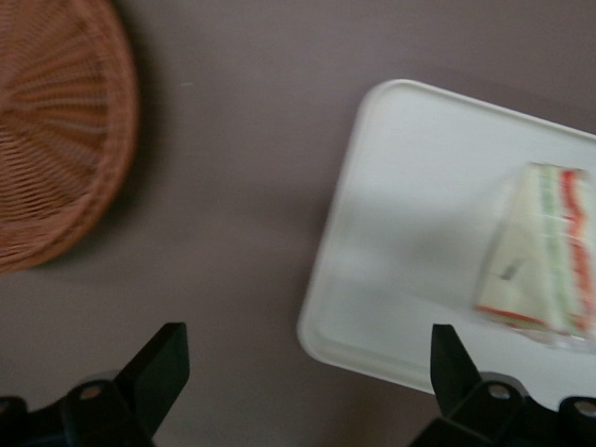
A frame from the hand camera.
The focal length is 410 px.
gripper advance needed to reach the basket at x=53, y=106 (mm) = 213
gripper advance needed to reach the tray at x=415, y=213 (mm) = 205
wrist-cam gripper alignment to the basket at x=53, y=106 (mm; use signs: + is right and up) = [-238, +97]
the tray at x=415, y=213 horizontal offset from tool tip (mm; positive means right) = +77
